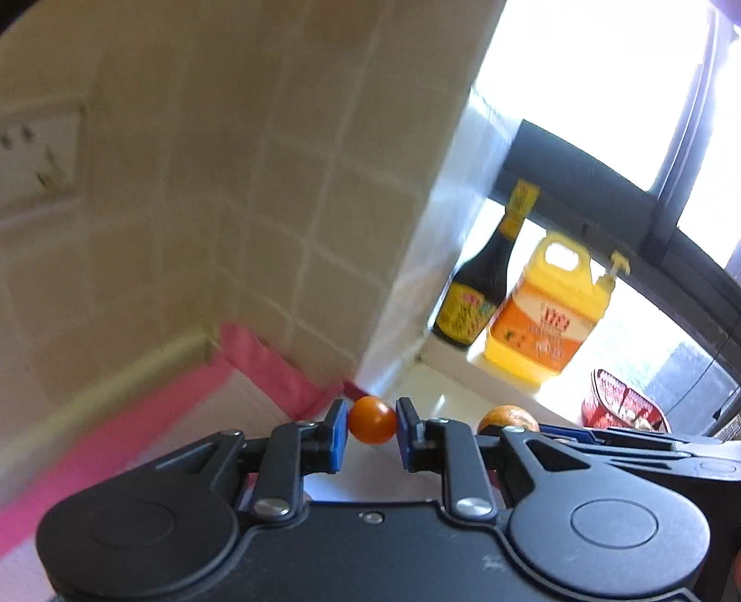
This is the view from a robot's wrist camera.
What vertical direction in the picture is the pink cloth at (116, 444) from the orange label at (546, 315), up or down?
down
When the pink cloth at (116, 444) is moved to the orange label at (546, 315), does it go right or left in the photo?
right
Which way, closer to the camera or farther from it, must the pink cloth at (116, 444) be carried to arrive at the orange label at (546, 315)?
farther
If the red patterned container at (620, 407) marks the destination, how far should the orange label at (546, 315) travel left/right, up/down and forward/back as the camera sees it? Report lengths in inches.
right: 5.9 inches, down: 5.8 inches, back: 0.4 inches
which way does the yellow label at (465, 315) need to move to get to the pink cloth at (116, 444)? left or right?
left
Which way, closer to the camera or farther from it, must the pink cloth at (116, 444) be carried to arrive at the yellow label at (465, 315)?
farther
